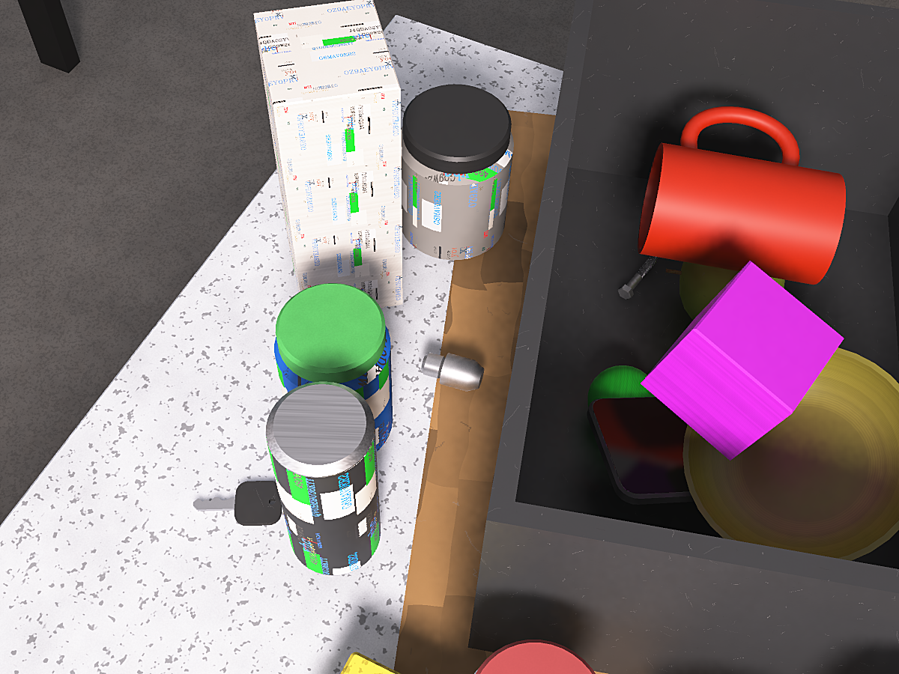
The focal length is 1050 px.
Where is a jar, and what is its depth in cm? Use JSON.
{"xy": [455, 171], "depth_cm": 65.9}
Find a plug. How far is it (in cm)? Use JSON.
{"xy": [453, 371], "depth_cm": 66.2}
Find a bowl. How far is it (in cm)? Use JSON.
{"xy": [811, 469], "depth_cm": 56.7}
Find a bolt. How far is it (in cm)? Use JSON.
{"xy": [641, 272], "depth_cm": 72.3}
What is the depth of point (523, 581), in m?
0.491
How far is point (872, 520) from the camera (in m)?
0.539
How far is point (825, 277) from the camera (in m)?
0.735
